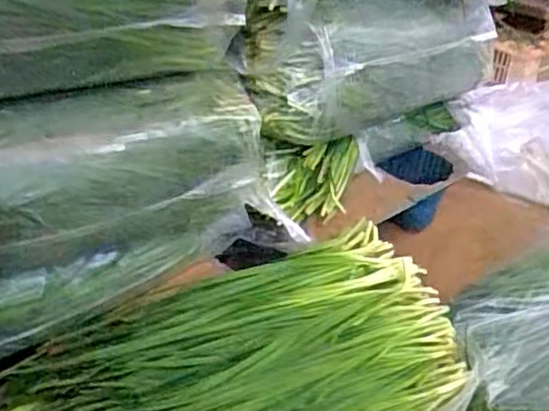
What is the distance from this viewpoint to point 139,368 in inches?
29.54

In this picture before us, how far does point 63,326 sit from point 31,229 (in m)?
0.21

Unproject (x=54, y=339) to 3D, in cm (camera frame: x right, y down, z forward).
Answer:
(-30.0, 18.1, 84.6)

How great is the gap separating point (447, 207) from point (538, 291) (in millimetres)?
426

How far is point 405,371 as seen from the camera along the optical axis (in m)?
0.74

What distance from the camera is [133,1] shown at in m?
0.72

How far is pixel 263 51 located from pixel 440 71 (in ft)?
1.03

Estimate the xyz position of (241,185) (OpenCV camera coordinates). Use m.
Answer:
(-0.047, -0.028, 0.878)

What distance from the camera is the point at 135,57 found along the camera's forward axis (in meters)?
0.77

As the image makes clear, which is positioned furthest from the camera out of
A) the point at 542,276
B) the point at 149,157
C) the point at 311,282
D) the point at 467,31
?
the point at 467,31

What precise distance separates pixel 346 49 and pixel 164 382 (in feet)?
1.83

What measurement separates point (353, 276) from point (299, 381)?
0.624 ft

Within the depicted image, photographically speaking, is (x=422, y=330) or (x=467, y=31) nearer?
(x=422, y=330)

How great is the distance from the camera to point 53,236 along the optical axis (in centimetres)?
71.1

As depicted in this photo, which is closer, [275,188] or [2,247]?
[2,247]

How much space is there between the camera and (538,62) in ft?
5.15

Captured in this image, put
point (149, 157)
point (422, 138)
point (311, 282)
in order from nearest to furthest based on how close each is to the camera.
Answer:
point (149, 157), point (311, 282), point (422, 138)

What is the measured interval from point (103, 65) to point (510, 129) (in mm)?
1000

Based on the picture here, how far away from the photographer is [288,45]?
0.90 meters

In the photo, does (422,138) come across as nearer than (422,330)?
No

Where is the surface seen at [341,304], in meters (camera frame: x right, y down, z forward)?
(0.087, 0.127, 0.806)

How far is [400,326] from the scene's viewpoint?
2.468 ft

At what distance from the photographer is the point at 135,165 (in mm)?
754
